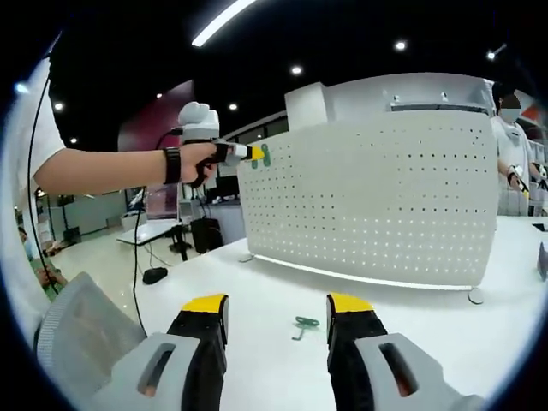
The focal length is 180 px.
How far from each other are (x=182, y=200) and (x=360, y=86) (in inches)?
210.36

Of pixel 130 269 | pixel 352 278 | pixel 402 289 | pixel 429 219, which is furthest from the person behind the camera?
pixel 130 269

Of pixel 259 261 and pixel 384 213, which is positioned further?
pixel 259 261

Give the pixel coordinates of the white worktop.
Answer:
(445, 325)

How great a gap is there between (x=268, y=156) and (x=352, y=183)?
24.2 centimetres

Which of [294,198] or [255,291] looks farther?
[294,198]

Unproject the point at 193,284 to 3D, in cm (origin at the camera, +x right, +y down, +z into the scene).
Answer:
(-23.7, 20.7, 44.3)

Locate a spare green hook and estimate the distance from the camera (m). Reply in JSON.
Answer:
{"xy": [302, 324], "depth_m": 0.276}

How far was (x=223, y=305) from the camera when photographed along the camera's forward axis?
3.53 inches

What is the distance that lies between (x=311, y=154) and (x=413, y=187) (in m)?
0.24

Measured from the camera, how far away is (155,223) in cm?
83.1

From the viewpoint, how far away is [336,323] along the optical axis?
7.1 centimetres

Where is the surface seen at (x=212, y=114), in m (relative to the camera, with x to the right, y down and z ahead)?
(-0.117, -0.178, 0.282)

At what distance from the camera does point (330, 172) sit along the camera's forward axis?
381mm

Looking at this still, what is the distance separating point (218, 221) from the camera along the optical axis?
270.3 centimetres

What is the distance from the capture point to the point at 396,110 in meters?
1.57

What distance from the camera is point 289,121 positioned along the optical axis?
2.79m

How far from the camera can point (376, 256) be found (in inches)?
13.68

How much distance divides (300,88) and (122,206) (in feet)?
18.30
